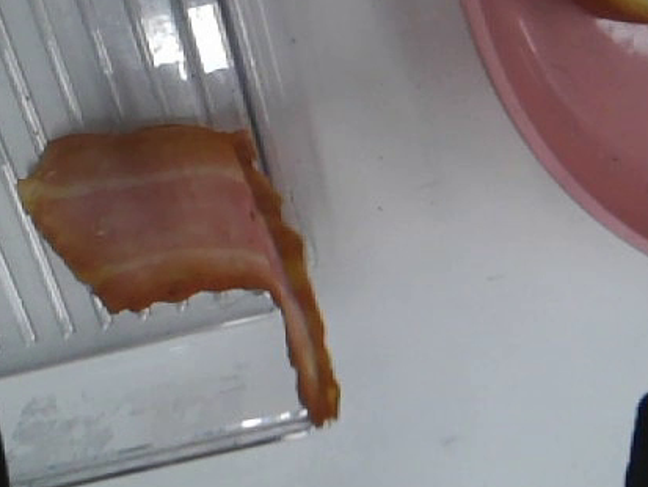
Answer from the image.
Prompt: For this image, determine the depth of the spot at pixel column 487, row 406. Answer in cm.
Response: Roughly 23.4 cm.

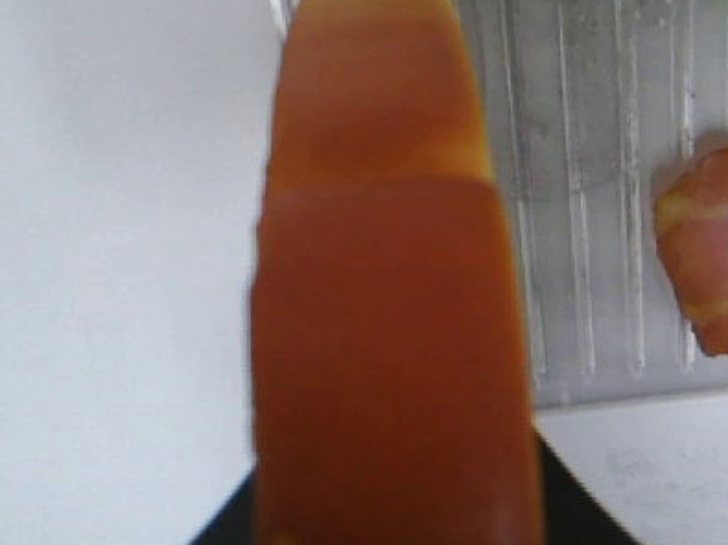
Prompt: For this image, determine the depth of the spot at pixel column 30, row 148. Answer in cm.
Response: Roughly 18.9 cm.

